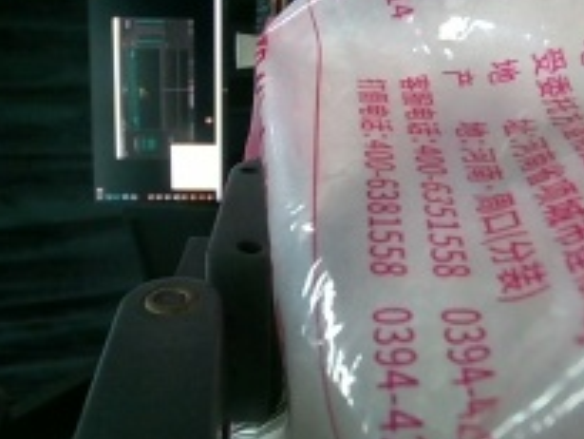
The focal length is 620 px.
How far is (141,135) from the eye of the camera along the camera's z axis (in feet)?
6.401

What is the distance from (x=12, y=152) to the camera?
224.2 cm

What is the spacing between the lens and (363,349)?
0.268ft

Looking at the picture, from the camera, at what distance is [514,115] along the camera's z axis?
13.7cm

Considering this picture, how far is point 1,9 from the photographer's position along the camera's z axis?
6.978 ft

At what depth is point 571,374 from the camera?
0.070 metres

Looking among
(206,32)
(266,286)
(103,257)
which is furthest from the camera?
(103,257)

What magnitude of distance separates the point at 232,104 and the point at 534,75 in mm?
1809

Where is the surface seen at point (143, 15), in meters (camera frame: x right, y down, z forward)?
(-0.448, -0.620, 1.885)

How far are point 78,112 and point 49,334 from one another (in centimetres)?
85.4

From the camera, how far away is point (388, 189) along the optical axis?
107 millimetres

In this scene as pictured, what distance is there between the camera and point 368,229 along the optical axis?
95 millimetres

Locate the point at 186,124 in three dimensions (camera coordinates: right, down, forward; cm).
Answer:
(-32.6, -29.9, 194.2)

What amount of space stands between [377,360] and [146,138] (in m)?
1.948

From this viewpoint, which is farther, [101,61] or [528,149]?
[101,61]

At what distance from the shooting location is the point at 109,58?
1.907m

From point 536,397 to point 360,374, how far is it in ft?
0.070

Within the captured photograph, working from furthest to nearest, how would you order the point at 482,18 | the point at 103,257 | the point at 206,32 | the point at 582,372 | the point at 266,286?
the point at 103,257 > the point at 206,32 > the point at 482,18 > the point at 266,286 > the point at 582,372

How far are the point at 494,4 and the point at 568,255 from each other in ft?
0.327

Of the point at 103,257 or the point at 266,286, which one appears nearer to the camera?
the point at 266,286

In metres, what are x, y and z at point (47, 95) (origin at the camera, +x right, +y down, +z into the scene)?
(-0.859, -0.437, 2.198)
